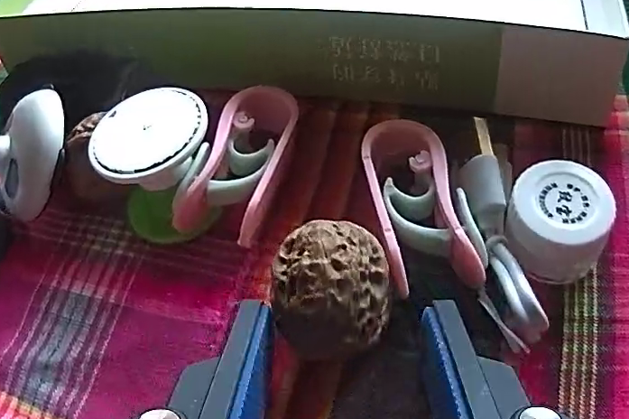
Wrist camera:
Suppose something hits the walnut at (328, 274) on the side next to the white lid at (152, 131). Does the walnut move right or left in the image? right
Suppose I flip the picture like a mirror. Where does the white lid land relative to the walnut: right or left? right
